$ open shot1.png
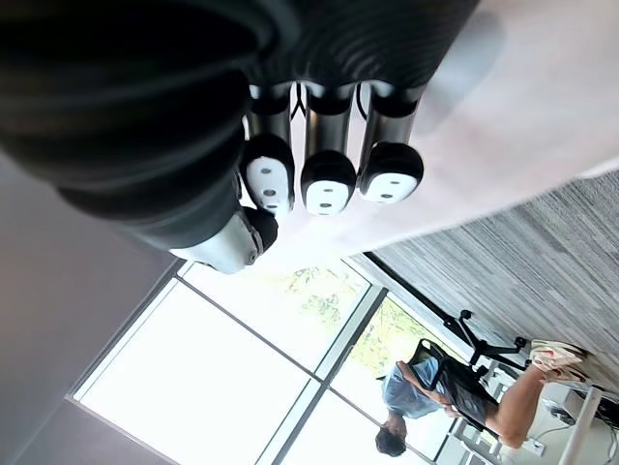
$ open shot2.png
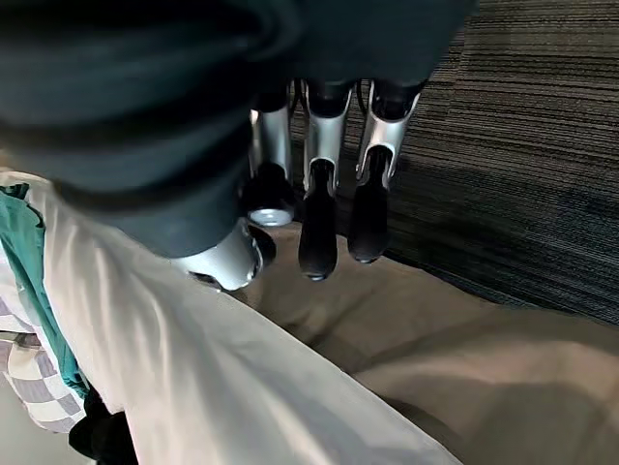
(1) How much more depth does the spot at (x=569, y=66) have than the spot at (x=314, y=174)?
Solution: 0.30m.
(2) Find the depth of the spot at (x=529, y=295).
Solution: 0.55m.
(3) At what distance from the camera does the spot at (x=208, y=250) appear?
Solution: 0.08m.
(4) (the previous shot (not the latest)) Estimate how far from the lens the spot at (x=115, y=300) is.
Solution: 1.84m.
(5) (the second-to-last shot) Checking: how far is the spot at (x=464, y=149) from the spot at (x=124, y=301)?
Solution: 2.14m.
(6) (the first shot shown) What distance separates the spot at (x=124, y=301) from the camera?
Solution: 1.87m.
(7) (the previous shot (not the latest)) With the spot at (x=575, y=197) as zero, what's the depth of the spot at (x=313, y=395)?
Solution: 1.33m.
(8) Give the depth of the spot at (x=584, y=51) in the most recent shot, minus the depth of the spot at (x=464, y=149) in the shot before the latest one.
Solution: 0.24m.
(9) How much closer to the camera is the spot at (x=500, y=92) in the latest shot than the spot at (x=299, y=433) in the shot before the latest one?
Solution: 1.73m.
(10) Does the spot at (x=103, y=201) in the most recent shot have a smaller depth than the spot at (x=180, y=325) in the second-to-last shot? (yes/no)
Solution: Yes.
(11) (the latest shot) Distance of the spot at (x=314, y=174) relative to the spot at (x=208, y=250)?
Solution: 0.06m.
